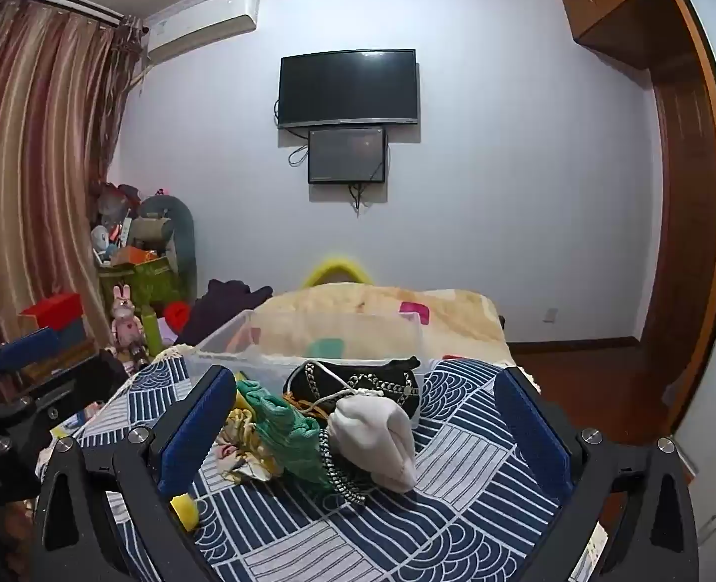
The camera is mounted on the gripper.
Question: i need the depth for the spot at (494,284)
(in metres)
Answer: 1.60

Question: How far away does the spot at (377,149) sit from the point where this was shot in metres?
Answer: 1.40

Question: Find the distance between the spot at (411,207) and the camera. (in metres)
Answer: 1.53

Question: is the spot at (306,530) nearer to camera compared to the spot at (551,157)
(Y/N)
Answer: Y

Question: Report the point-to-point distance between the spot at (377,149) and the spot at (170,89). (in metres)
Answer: 1.48

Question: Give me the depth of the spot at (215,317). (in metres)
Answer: 0.83

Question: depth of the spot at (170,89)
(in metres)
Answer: 1.43

